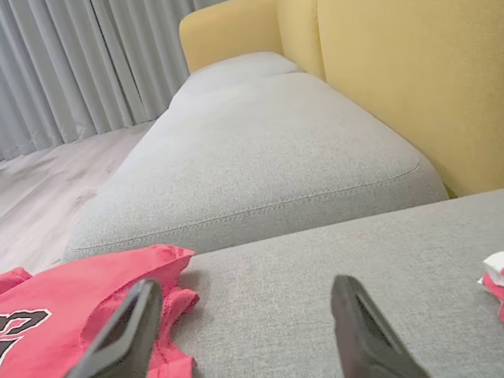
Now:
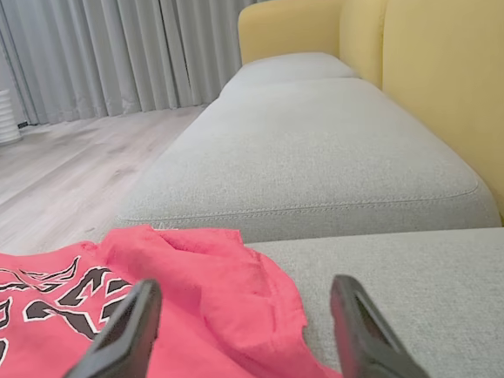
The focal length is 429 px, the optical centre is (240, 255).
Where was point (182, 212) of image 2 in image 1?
[132, 233]
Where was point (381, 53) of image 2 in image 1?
[320, 44]
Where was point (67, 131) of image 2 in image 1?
[24, 164]
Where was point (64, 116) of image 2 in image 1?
[20, 150]
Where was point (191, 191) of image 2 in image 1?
[138, 210]
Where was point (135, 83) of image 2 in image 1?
[86, 107]
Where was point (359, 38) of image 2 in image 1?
[298, 33]
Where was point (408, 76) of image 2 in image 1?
[346, 63]
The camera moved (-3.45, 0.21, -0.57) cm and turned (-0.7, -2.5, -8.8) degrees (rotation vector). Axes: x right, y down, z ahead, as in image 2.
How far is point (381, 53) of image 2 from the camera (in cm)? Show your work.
Same point in image 1: (320, 44)
Lens distortion: small
Without the rotation = (320, 44) rotated by (0.7, 2.5, 8.8) degrees = (372, 52)
Disparity in x = 372 - 381 = -9 px, too small to triangulate
Depth: about 142.2 cm
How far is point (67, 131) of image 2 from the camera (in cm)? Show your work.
Same point in image 1: (24, 164)
Lens distortion: small
Without the rotation = (24, 164) rotated by (0.7, 2.5, 8.8) degrees = (63, 130)
Disparity in x = 63 - 67 = -4 px, too small to triangulate
Depth: about 321.9 cm
